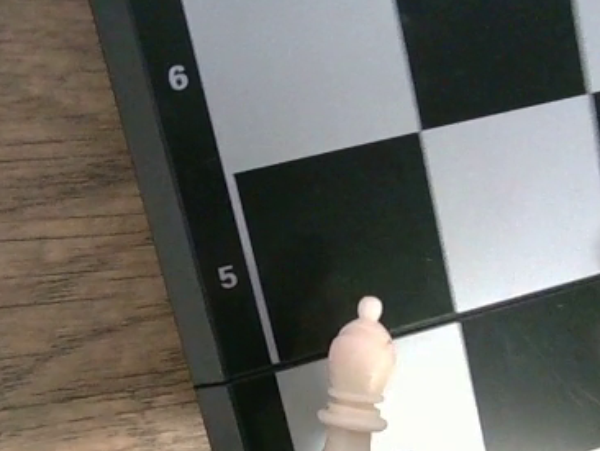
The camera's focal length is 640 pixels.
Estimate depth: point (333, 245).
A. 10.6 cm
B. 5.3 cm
A
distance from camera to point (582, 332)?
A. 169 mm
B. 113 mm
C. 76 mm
B
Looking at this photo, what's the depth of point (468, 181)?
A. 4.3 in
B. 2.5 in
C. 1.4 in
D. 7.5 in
A
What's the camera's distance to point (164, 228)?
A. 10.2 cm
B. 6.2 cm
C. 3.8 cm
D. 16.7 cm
A
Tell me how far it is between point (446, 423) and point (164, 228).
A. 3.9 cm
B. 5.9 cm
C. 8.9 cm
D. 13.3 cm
B
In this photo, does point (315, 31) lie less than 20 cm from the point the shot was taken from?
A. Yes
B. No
A
